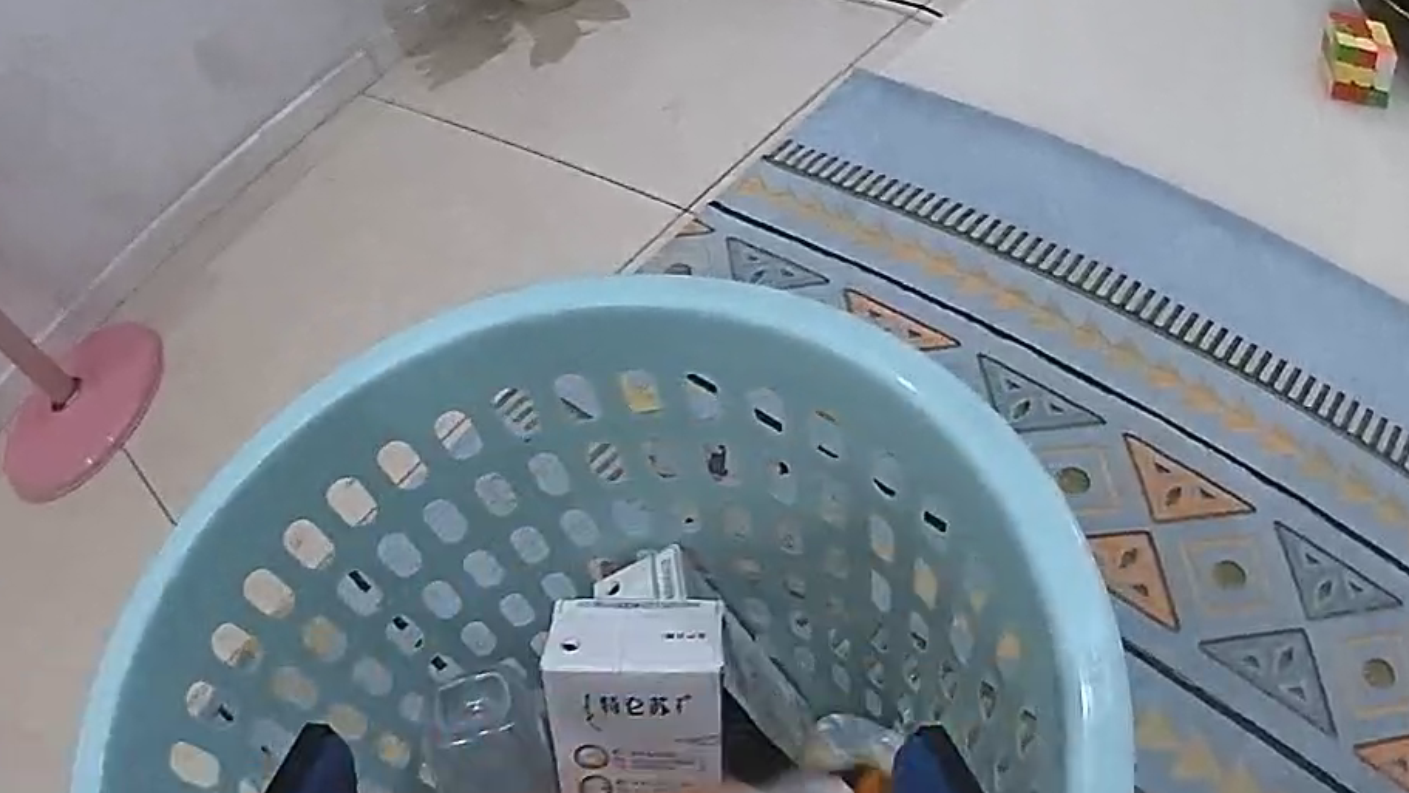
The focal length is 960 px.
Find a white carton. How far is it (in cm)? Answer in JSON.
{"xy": [637, 731], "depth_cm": 27.9}
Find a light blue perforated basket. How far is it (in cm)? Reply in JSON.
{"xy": [201, 592], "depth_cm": 26.4}
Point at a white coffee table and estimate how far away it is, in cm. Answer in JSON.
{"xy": [1174, 36], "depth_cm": 61.3}
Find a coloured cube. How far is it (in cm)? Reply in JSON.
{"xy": [1360, 59], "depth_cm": 50.5}
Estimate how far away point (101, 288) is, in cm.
153.2
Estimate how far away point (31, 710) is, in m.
1.12
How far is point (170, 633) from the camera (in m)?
0.26
